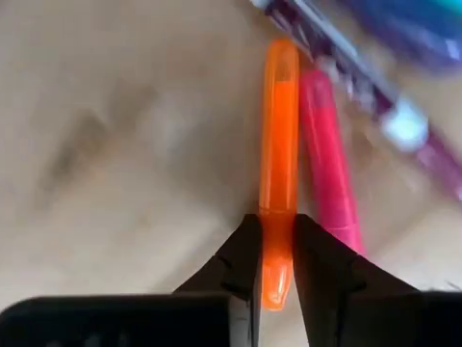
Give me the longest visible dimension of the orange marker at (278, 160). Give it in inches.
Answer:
3.4 inches.
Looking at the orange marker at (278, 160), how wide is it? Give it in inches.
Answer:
Best guess: 0.4 inches.
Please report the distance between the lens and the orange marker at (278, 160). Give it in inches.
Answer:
Looks like 3.7 inches.
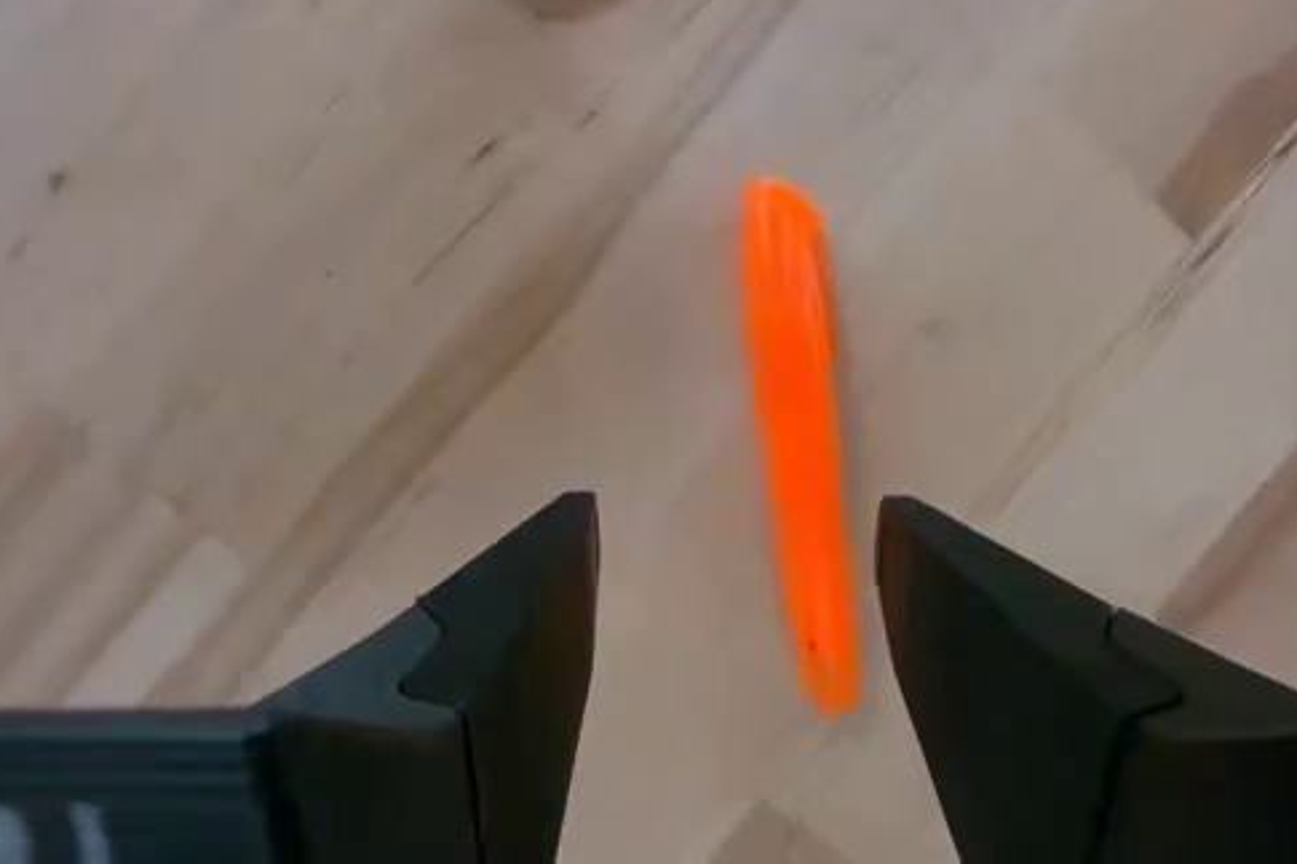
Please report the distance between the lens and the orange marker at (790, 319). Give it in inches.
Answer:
Looks like 5.5 inches.
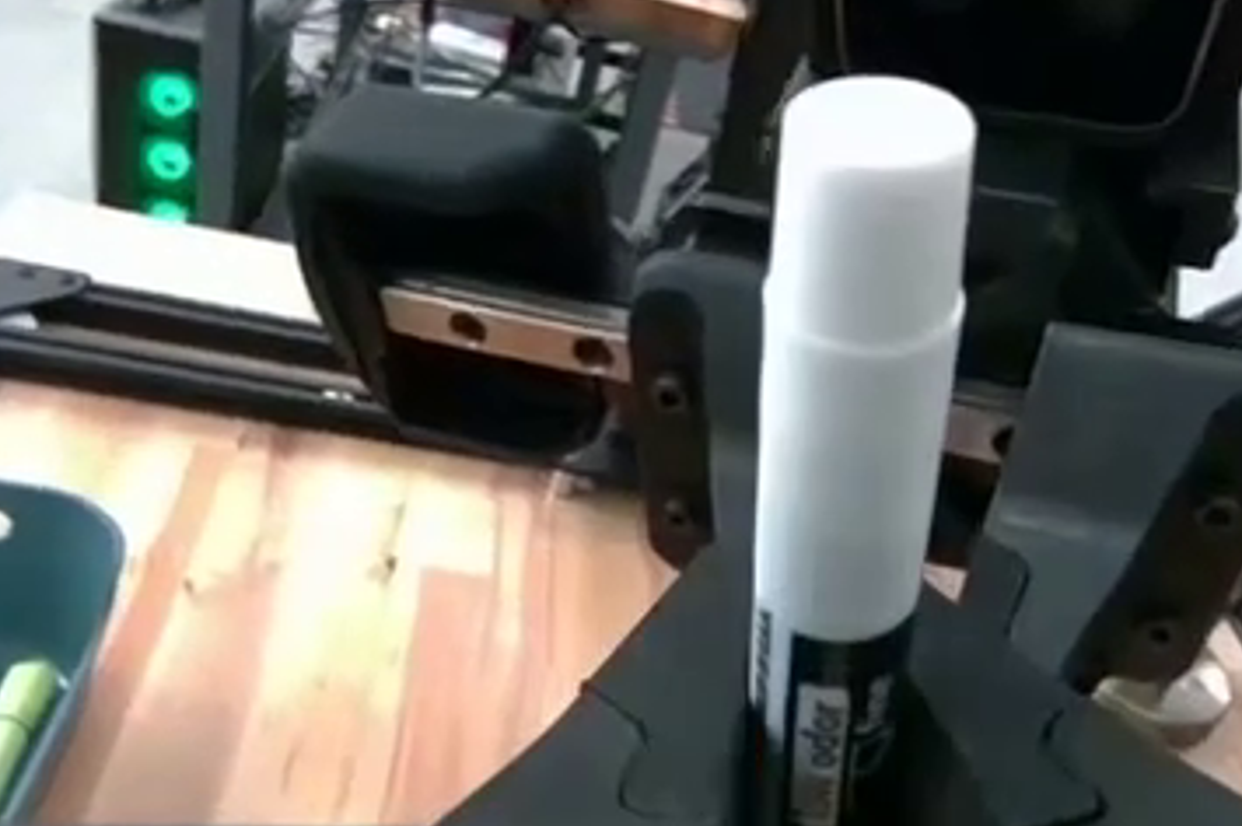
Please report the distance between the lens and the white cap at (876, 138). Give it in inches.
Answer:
Looks like 2.3 inches.
